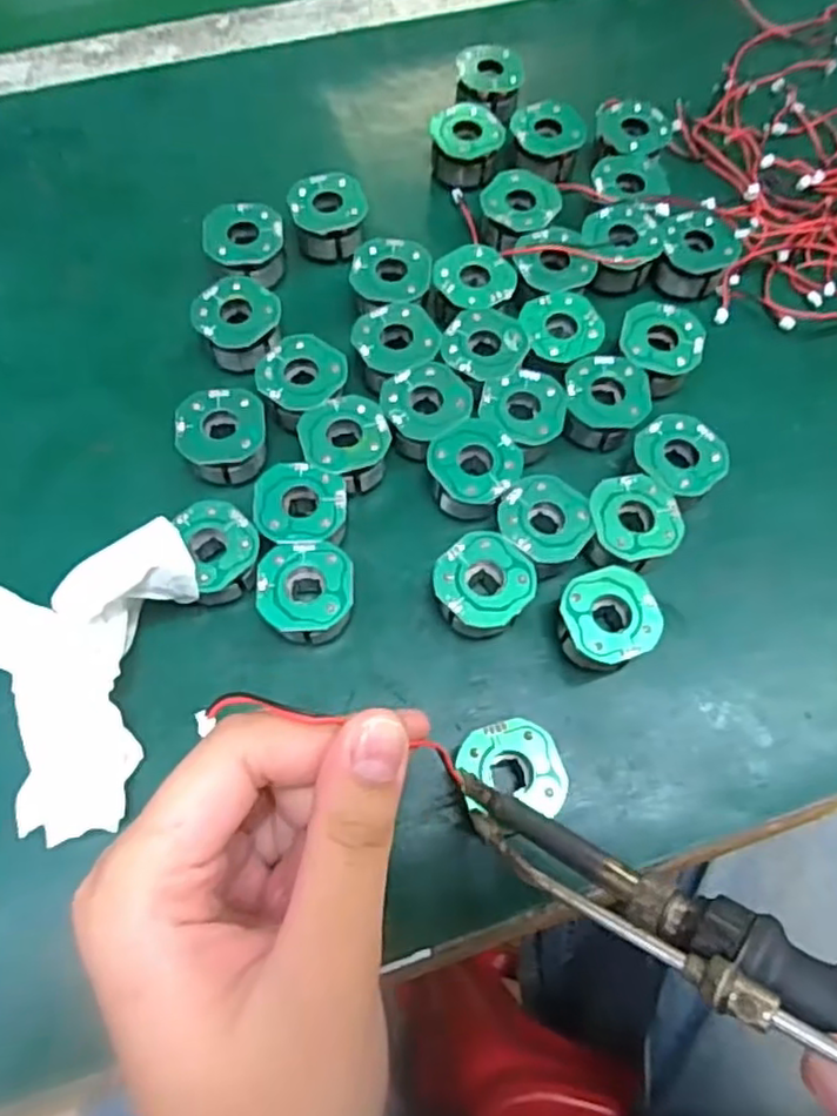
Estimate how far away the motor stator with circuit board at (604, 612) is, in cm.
25.1
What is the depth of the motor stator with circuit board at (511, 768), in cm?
23.1
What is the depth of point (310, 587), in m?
0.242
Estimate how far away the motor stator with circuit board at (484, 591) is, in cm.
25.5
